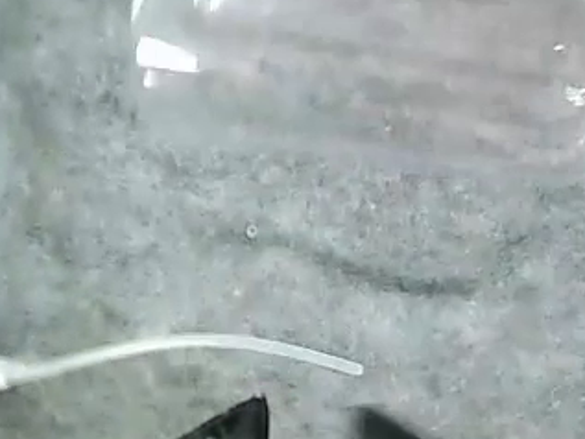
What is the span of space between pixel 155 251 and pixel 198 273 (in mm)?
11

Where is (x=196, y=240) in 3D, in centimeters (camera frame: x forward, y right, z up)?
(20.3, -2.3, -0.5)

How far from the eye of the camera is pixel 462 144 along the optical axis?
0.627 feet

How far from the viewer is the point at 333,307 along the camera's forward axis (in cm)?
20.6

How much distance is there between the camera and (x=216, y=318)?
0.209m

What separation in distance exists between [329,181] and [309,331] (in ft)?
0.128

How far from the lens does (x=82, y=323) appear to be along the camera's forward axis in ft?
0.697

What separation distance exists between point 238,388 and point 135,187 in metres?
0.058

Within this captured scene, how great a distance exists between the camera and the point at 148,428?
0.723ft

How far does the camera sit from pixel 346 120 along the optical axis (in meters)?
0.192

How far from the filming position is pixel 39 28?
19.2 cm

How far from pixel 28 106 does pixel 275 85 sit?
56 mm

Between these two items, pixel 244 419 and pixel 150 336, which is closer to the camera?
pixel 244 419

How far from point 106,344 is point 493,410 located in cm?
10.1

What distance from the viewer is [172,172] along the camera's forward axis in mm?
199

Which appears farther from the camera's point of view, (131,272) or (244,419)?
(131,272)

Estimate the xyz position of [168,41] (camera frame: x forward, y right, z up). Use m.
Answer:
(0.190, -0.027, 0.039)

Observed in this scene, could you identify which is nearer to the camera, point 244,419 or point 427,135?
point 244,419

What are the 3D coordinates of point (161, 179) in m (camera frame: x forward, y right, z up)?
(0.200, -0.031, 0.009)

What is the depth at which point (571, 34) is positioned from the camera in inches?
7.16

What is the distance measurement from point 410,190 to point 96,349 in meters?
0.089
